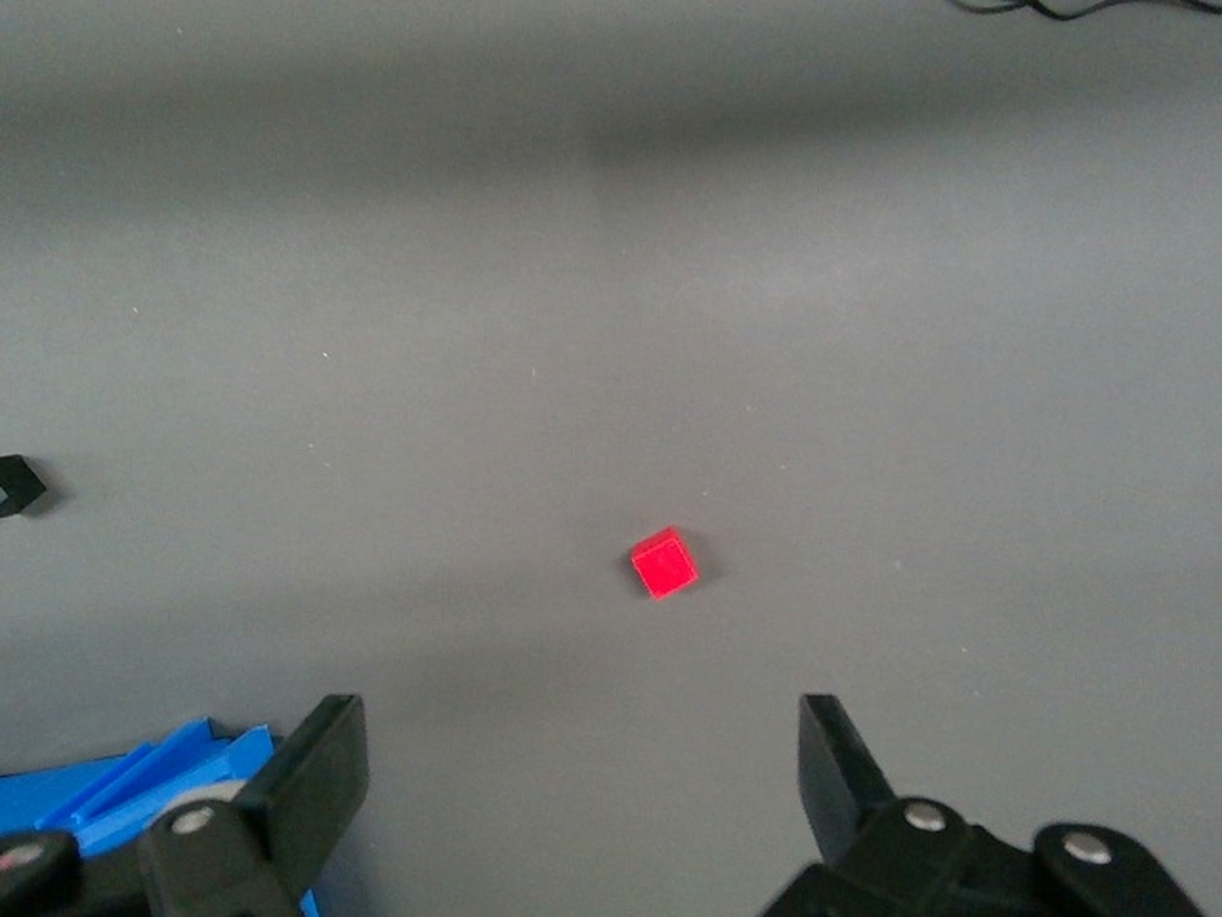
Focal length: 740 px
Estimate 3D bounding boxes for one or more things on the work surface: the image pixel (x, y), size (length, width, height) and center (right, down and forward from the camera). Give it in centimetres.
red cube: [663, 562], [4.0, 3.9, 2.9], [4.0, 7.6, 54.7] cm

